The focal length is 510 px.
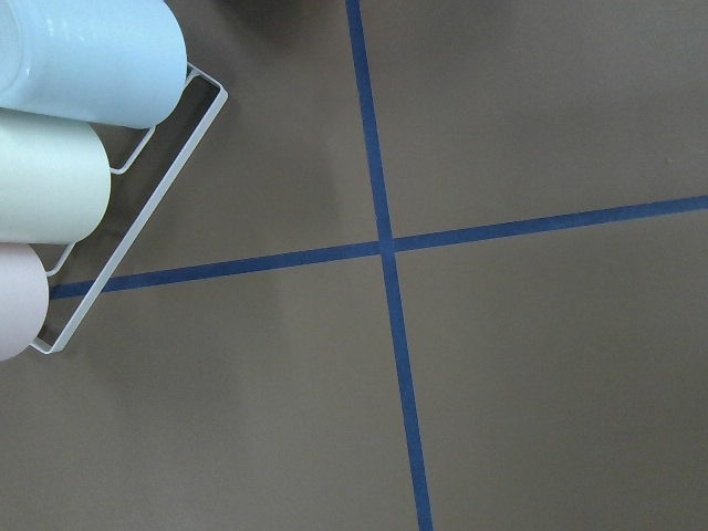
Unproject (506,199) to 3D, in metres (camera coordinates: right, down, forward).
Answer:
(0.108, -0.049, 0.368)

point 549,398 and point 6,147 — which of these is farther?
point 549,398

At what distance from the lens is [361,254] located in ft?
1.214

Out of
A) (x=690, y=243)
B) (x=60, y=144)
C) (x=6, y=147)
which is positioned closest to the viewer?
(x=6, y=147)

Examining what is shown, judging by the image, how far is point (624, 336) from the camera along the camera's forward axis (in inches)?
14.32

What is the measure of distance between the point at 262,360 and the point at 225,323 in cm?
3.8

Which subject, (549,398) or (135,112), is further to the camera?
(549,398)

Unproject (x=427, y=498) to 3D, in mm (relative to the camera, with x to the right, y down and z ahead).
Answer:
(52, 163, 365)

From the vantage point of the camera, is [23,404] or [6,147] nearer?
[6,147]

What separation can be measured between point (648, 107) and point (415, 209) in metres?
0.182

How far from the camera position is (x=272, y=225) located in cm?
37.2

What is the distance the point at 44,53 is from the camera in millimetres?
222

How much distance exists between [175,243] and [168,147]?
2.75 inches

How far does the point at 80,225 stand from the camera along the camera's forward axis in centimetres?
27.8

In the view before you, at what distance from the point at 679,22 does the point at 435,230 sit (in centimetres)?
23.1

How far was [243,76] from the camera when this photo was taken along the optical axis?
37.4 centimetres

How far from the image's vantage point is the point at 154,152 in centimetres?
37.3

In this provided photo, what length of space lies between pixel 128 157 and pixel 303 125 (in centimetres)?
12.8

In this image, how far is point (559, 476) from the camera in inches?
14.29

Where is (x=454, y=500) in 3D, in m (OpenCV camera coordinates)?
(0.071, 0.164, 0.365)

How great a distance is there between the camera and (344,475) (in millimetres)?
367

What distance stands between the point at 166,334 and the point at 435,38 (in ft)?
0.949

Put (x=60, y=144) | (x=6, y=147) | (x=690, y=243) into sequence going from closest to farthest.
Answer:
(x=6, y=147), (x=60, y=144), (x=690, y=243)
